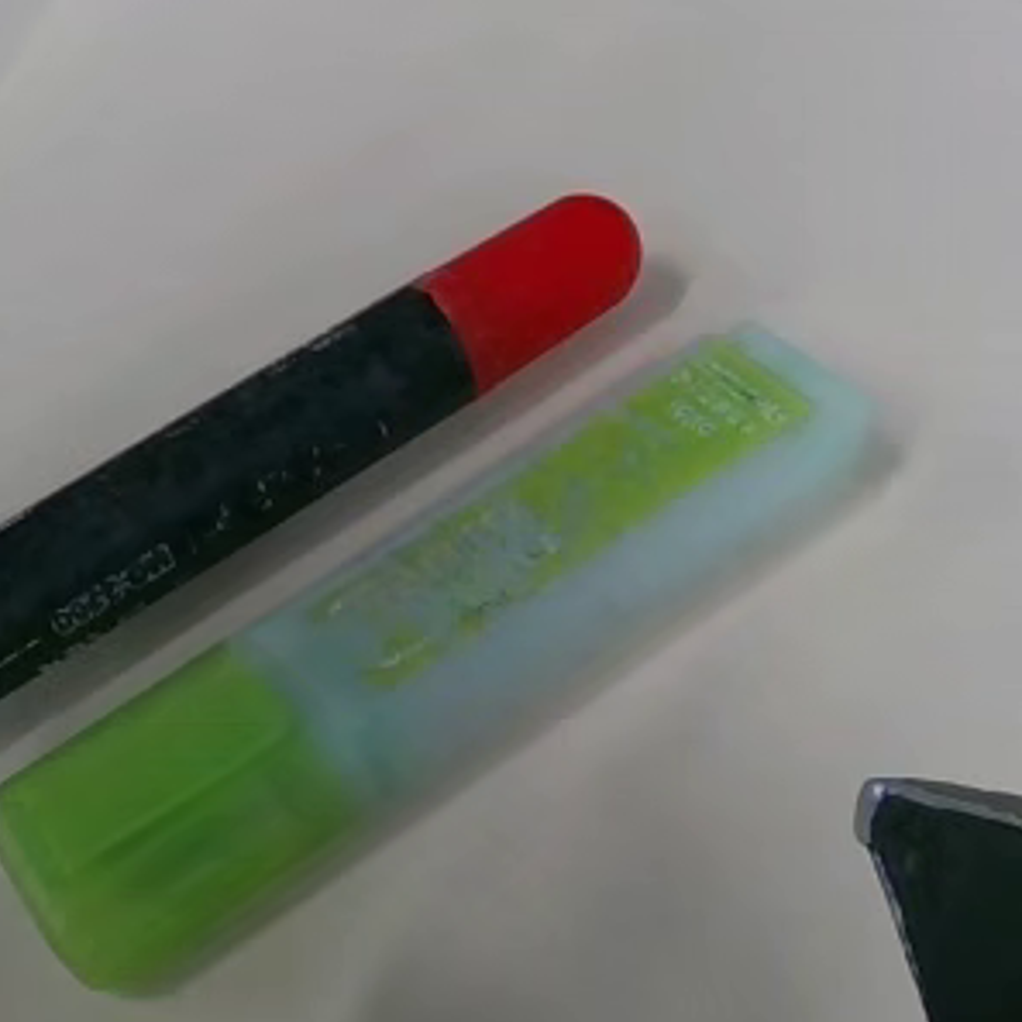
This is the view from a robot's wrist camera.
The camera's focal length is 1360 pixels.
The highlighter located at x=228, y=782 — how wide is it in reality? 0.028 meters or so.
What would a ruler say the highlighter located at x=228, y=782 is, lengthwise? Approximately 0.117 meters.
